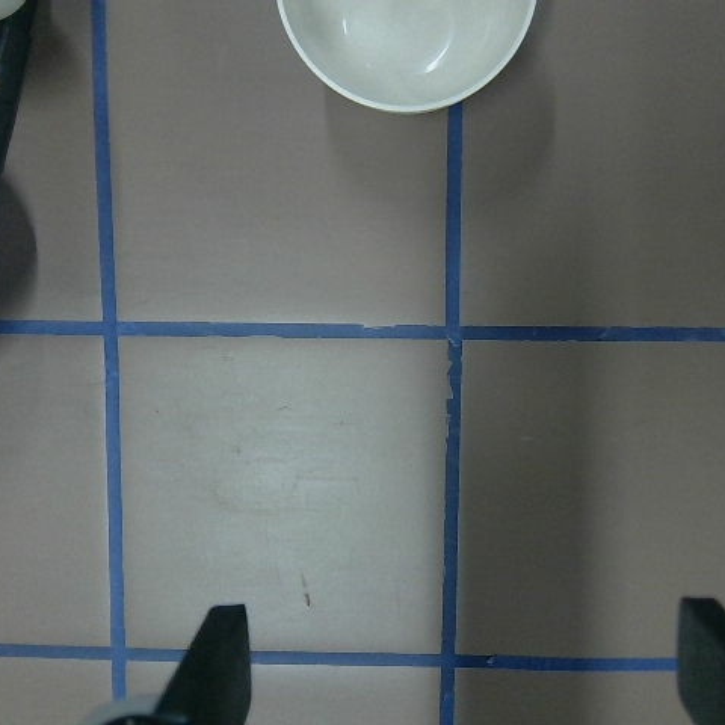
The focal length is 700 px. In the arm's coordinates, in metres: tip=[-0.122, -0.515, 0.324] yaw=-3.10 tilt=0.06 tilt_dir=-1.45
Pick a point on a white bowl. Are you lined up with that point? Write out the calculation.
White bowl: pixel (402, 56)
Spot straight below the gripper: (428, 420)
Offset right in the picture ≈ -0.012 m
Offset up in the picture ≈ 0.243 m
Picture right, in the arm's axes = (cos(yaw), sin(yaw)) = (cos(-3.10), sin(-3.10)) = (-0.999, -0.042)
Picture up, in the arm's axes = (-sin(yaw), cos(yaw)) = (0.042, -0.999)
Move = offset right · picture right + offset up · picture up = -0.012 · (-0.999, -0.042) + 0.243 · (0.042, -0.999) = (0.022, -0.242) m
Goal = tip + move = (-0.122, -0.515) + (0.022, -0.242) = (-0.100, -0.757) m
Distance to move = √(0.022² + (-0.242)²) = 0.243 m
Lined up (within 0.02 m)? 0.243 ≥ 0.02, so no
